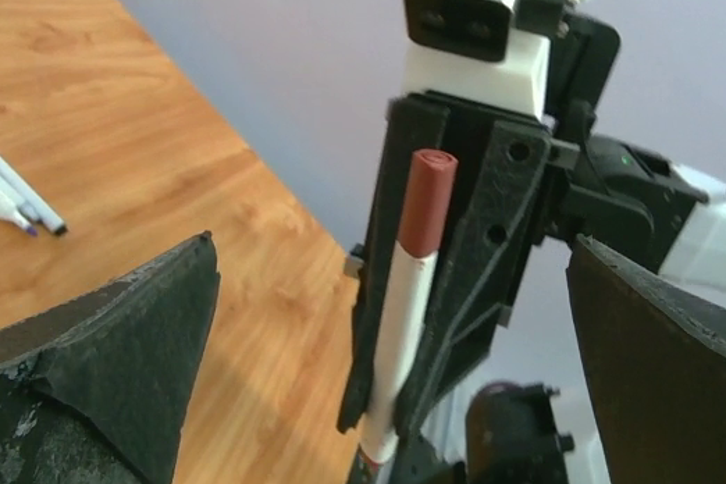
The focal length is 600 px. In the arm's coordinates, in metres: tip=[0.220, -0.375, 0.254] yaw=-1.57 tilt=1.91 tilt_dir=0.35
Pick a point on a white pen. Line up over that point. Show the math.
White pen: pixel (52, 219)
Spot straight below the gripper: below the image
Gap right in the image: about -0.083 m
Gap up in the image: about 0.211 m
Image right, in the arm's axes = (cos(yaw), sin(yaw)) = (cos(-1.57), sin(-1.57)) = (0.001, -1.000)
Image up, in the arm's axes = (-sin(yaw), cos(yaw)) = (1.000, 0.001)
Move = gap right * image right + gap up * image up = -0.083 * (0.001, -1.000) + 0.211 * (1.000, 0.001) = (0.211, 0.083) m
Goal = tip + move = (0.220, -0.375) + (0.211, 0.083) = (0.431, -0.292) m
Distance to move = sqrt(0.211^2 + 0.083^2) = 0.227 m
Lined up before the move (within 0.02 m)? 0.227 >= 0.02, so no
